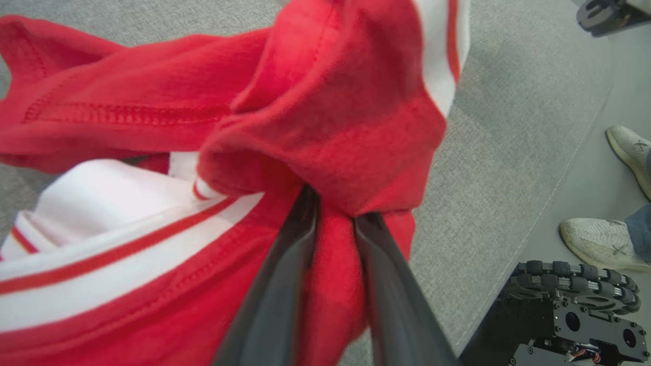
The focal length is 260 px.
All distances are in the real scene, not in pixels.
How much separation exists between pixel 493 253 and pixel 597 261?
1.947ft

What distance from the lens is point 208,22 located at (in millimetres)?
154

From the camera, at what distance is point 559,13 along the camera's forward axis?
0.28 meters

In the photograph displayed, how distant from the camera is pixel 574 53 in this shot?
0.26 m

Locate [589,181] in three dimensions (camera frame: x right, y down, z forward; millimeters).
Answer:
(669, -2, 630)

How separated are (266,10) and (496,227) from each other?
0.20 meters

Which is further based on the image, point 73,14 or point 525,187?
point 525,187

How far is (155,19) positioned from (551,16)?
0.39 m

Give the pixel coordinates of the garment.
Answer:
(327, 116)

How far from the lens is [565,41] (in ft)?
0.86

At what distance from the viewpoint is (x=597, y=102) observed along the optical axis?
0.787ft

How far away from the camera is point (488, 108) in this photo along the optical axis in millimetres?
187

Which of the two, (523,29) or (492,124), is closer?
(492,124)

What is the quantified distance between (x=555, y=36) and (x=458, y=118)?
206 mm

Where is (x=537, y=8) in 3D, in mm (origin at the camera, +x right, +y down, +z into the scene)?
(235, -193, 271)

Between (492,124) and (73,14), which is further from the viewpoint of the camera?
(492,124)

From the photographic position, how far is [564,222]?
541mm

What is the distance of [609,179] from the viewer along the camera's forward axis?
0.66m
